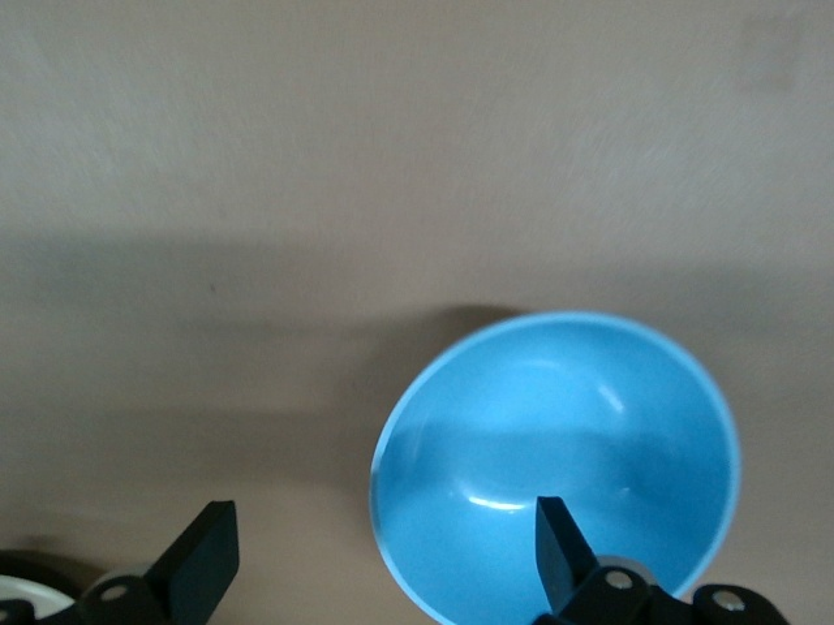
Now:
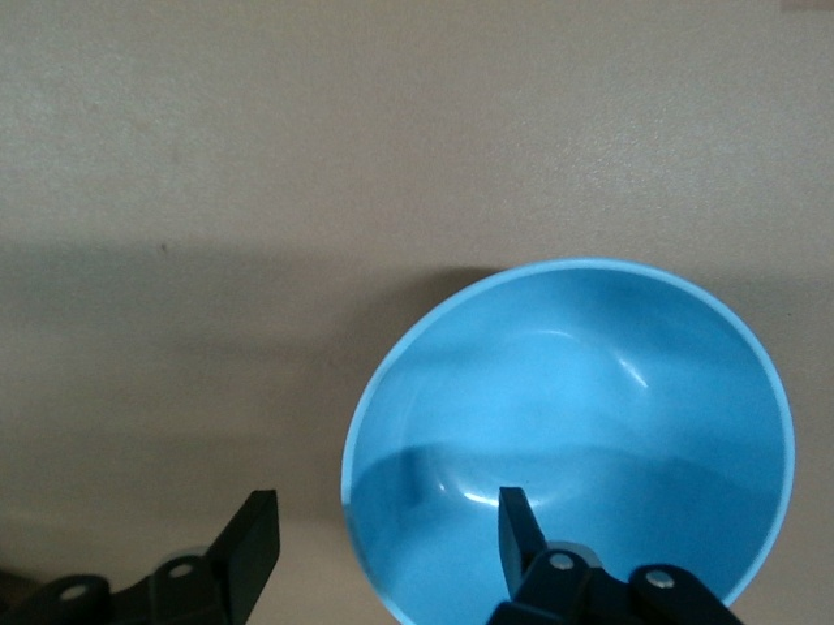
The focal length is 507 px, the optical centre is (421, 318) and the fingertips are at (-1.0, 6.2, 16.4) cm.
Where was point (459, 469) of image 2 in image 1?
[463, 474]
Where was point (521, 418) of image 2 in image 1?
[518, 432]
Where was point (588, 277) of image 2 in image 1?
[571, 325]
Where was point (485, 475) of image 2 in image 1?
[485, 480]
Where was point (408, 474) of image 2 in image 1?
[420, 480]
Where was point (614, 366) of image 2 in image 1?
[594, 391]
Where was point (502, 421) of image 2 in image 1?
[501, 434]
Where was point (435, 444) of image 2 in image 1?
[445, 454]
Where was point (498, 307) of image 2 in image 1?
[502, 347]
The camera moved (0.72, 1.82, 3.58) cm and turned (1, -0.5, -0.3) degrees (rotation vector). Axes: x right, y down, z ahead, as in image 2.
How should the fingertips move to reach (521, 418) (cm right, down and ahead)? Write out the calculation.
Same point in image 1: (518, 432)
Lens distortion: small
Corrected for the turn = (518, 432) rotated by (-1, 0.5, 0.3) degrees = (522, 442)
Disparity in y = 442 - 418 = 24 px
Pixels from centre = 442 - 318 = 124 px
Depth = (focal length * move down - pixels from centre * move ahead) / disparity = (507 * 1.82 - 124 * 3.58) / 24 = (922.74 - 443.92) / 24 = 478.82 / 24 = 20.0 cm
Right of the camera = (x - centre x) * depth / focal length = (521 - 421) * 20.0 / 507 = 3.9 cm
Down from the camera = (y - centre y) * depth / focal length = (418 - 318) * 20.0 / 507 = 3.9 cm
Offset = (right, down, depth) - fingertips = (3.9, 3.9, 20.0) - (-1.0, 6.2, 16.4) = (4.9, -2.3, 3.6) cm
Is that point where the fingertips would close? no
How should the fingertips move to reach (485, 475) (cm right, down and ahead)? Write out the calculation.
Same point in image 1: (485, 480)
Lens distortion: small
Corrected for the turn = (485, 480) rotated by (-1, 0.5, 0.3) degrees = (489, 490)
Disparity in y = 490 - 475 = 15 px
Pixels from centre = 490 - 318 = 172 px
Depth = (focal length * move down - pixels from centre * move ahead) / disparity = (507 * 1.82 - 172 * 3.58) / 15 = (922.74 - 615.76) / 15 = 306.98 / 15 = 20.5 cm
Right of the camera = (x - centre x) * depth / focal length = (485 - 421) * 20.5 / 507 = 2.6 cm
Down from the camera = (y - centre y) * depth / focal length = (475 - 318) * 20.5 / 507 = 6.3 cm
Offset = (right, down, depth) - fingertips = (2.6, 6.3, 20.5) - (-1.0, 6.2, 16.4) = (3.6, 0.1, 4.1) cm
Is that point where the fingertips would close? no
